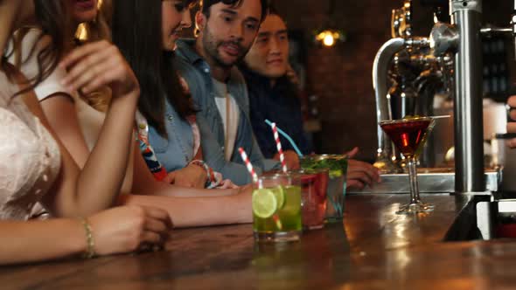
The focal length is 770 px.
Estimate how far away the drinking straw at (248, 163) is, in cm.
117.6
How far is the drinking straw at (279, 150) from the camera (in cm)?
133.9
